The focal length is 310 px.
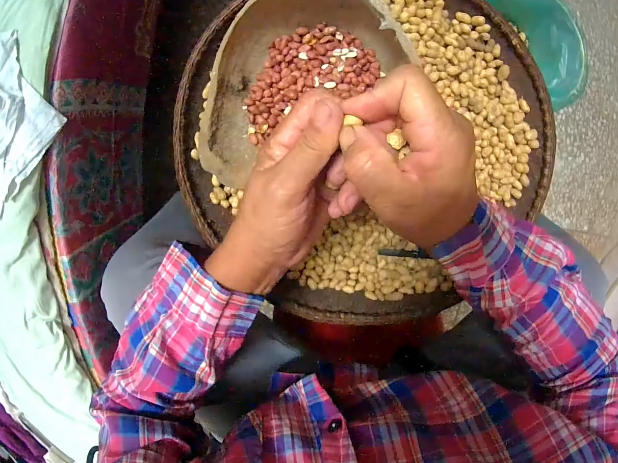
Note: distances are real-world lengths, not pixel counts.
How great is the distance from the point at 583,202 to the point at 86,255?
1.07 meters

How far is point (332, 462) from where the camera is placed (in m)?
0.18

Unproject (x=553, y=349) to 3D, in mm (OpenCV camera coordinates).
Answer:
(191, 92, 178)

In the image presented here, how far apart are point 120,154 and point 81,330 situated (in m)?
0.22

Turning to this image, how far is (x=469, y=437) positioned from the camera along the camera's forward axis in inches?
6.98

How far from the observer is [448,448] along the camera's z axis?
16.8 centimetres

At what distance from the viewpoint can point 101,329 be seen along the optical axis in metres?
0.31

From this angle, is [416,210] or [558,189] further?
[558,189]

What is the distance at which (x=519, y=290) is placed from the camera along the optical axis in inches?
7.02

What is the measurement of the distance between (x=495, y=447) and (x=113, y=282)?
0.37m

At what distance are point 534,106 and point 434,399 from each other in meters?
0.37

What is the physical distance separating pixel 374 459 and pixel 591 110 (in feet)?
3.08

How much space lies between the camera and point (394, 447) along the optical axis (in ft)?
0.61

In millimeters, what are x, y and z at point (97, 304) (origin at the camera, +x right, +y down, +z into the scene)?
(-262, 83, 312)

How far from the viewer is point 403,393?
0.26m

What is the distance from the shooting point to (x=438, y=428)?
19.7cm

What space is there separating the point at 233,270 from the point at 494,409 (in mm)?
231

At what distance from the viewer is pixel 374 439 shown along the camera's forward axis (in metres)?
0.20

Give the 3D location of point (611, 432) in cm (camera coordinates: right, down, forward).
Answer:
(22.0, 14.8, 10.8)

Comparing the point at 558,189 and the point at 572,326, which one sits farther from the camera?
the point at 558,189
